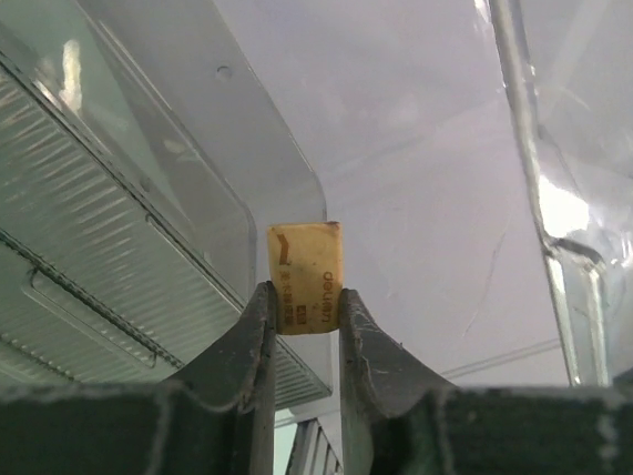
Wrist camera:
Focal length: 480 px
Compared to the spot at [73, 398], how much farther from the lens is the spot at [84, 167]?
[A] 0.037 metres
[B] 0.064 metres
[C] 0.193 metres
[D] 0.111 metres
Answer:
D
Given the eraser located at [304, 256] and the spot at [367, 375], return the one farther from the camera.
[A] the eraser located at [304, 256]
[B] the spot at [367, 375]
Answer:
A
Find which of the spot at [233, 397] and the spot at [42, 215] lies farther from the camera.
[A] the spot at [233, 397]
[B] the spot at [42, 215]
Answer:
B
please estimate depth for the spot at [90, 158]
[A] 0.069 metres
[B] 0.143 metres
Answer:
B
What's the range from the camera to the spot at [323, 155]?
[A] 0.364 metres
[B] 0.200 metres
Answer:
A
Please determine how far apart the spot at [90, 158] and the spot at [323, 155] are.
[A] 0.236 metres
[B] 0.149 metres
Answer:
A
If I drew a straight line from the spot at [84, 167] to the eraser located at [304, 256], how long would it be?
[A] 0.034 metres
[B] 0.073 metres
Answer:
B
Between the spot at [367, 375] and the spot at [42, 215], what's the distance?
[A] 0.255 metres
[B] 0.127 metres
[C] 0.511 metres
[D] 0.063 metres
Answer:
B
